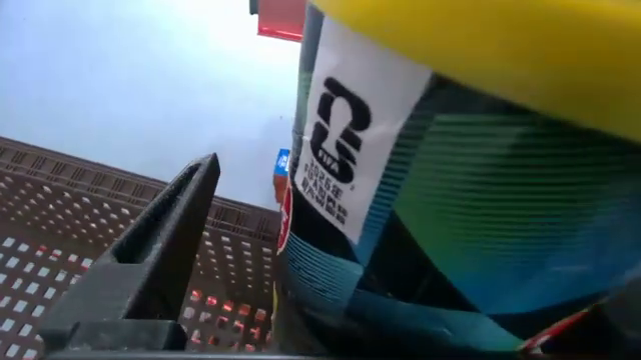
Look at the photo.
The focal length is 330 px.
Question: I want to know how far the surface at x=93, y=293 is from the camera. A rough figure will do. Spell it out.
Answer: Seven centimetres

Question: Give me the depth of the surface at x=136, y=272. A rough figure will do. Spell it out.
Answer: Eight centimetres

Question: Quick one: depth of the surface at x=144, y=333? A rough figure will do. Spell it out.
Answer: Six centimetres

Question: Can you estimate how far the surface at x=144, y=333 is from the surface at x=136, y=272? A rough figure will do. Spell it out.
Answer: Two centimetres

